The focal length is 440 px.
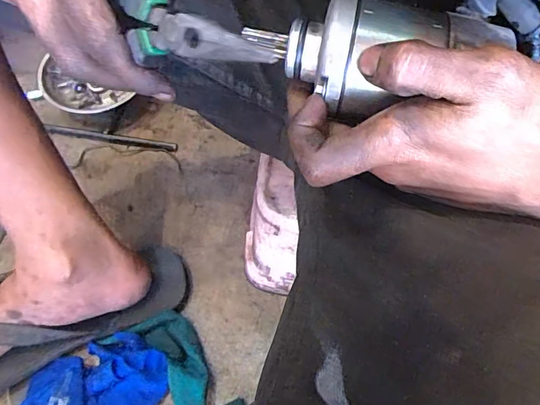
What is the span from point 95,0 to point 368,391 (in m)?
0.20

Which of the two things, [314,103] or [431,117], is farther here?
[314,103]

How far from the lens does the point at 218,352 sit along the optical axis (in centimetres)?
49.9

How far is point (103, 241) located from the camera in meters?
0.46

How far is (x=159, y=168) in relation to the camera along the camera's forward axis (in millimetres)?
628

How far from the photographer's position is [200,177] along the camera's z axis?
2.025 ft

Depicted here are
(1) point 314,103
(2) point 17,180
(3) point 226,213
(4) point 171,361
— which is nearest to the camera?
(1) point 314,103

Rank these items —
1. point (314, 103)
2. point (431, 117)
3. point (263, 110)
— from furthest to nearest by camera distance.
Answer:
point (263, 110) → point (314, 103) → point (431, 117)

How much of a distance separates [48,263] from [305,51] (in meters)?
0.34

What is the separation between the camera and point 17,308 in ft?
1.48

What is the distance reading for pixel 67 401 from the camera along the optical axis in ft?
1.53

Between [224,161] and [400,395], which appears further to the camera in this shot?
[224,161]

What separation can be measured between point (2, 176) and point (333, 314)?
1.057 feet

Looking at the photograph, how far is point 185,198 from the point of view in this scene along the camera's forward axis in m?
0.60

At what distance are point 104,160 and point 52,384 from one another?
29.4 cm

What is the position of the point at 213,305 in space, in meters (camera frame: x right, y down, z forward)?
(-0.063, 0.119, 0.525)

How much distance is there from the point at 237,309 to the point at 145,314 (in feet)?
0.33

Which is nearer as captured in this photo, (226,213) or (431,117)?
(431,117)

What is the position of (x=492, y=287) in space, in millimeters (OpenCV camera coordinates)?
(86, 33, 162)

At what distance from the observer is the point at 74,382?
0.47m

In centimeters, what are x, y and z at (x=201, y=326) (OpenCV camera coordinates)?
(-7.5, 13.8, 51.1)

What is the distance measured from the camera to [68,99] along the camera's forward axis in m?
0.68

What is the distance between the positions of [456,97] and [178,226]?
0.46 metres
